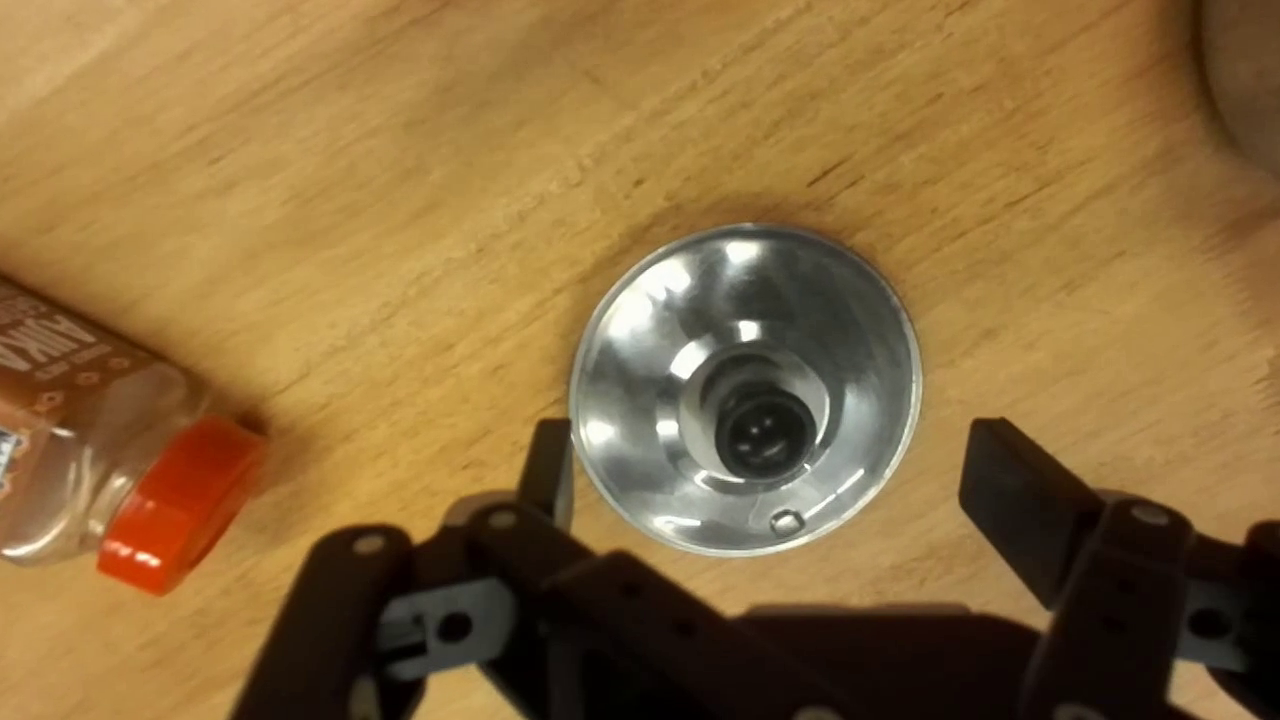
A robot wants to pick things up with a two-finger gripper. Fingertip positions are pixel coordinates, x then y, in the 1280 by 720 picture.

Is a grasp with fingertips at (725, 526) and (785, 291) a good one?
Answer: Yes

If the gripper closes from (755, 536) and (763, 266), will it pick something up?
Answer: Yes

